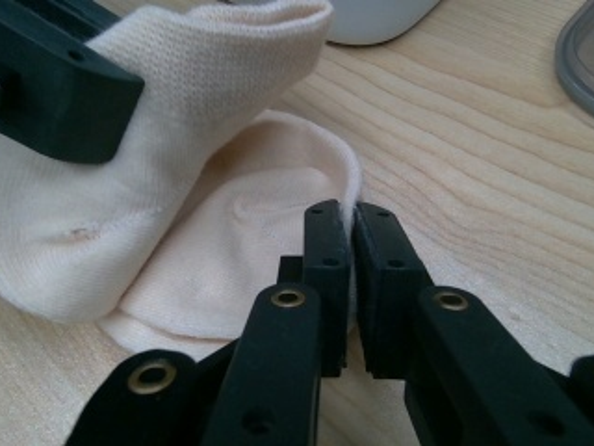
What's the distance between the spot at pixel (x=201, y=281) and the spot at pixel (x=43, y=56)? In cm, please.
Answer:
~5.5 cm
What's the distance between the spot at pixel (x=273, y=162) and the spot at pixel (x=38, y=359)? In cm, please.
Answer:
~8.2 cm
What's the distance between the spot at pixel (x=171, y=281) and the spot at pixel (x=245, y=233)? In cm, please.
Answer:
~2.1 cm
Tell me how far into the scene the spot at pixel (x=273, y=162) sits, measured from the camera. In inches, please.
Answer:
Around 4.6 in.
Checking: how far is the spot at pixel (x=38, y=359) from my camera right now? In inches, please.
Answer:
The camera is 4.3 in from the spot at pixel (x=38, y=359).
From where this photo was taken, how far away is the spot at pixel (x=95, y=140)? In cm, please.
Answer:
Depth: 8.2 cm.
